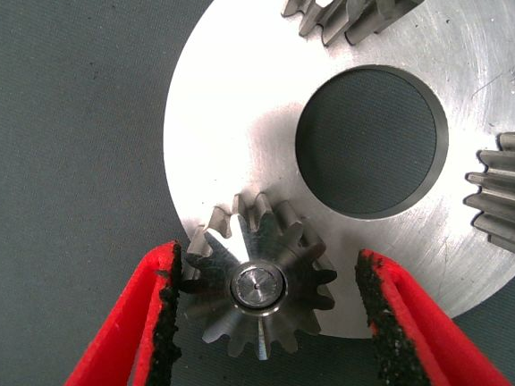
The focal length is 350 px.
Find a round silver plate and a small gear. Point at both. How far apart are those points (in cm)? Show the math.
Round silver plate: pixel (247, 75), depth ≈ 11.0 cm
Small gear: pixel (259, 273), depth ≈ 8.7 cm
Gap across the image ≈ 5.6 cm
Depth gap = 11.0 - 8.7 = 2.3 cm
Distance = √(gap across the image² + depth gap²) = √(5.6² + 2.3²) = 6.1 cm
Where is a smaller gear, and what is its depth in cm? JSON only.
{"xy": [495, 200], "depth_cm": 11.3}
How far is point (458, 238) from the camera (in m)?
0.117
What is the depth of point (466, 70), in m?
0.109
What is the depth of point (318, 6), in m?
0.096
